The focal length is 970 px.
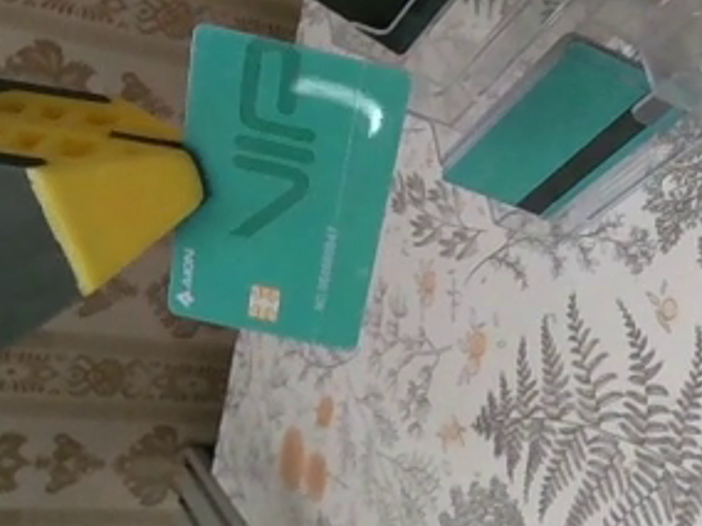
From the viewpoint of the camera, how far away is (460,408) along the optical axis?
45.2 centimetres

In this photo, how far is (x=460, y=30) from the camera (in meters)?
0.383

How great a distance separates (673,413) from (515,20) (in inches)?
6.12

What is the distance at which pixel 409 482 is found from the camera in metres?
0.488

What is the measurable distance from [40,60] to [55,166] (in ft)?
1.713

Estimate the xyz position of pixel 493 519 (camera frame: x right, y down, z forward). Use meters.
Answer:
(0.062, 0.111, 0.417)

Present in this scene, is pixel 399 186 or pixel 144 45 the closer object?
pixel 399 186

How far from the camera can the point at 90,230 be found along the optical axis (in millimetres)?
243

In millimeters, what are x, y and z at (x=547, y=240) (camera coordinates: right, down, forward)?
(84, -10, 406)

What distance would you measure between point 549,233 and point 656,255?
2.67 inches

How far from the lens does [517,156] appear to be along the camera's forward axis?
0.363 metres

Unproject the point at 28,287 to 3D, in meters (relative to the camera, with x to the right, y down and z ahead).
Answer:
(-0.079, 0.006, 0.252)

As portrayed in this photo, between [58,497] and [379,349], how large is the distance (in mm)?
377

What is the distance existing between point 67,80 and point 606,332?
0.502 m

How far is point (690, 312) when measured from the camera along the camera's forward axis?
32.4 cm

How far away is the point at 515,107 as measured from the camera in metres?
0.338

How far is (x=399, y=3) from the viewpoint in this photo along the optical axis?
37.1 centimetres

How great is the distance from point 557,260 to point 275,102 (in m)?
0.188

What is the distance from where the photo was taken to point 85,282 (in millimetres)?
248
